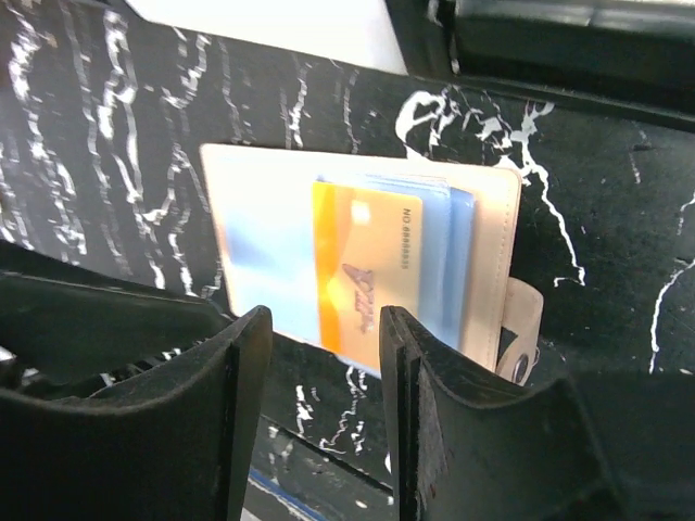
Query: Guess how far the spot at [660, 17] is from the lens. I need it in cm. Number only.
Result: 8.0
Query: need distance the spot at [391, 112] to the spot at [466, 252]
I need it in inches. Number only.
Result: 2.4
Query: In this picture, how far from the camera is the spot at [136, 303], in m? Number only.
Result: 0.151
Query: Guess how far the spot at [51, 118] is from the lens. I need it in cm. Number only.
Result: 30.7
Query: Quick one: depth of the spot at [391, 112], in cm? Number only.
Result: 16.4
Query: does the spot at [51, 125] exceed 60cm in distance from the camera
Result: no
